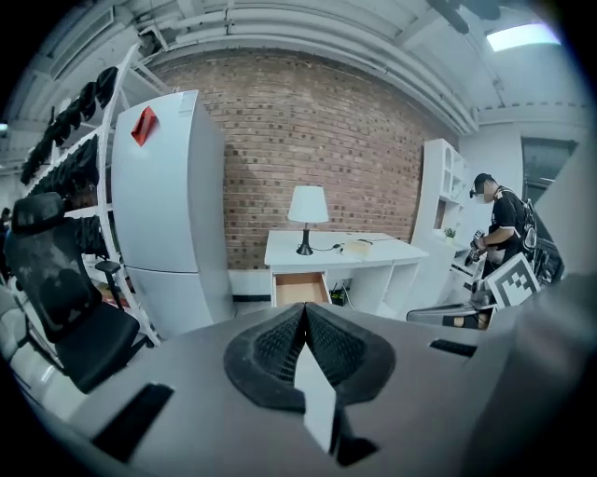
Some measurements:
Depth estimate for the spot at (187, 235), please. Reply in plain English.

Measured from the camera, the spot at (187, 235) is 0.530 m away.

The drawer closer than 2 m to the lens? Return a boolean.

true

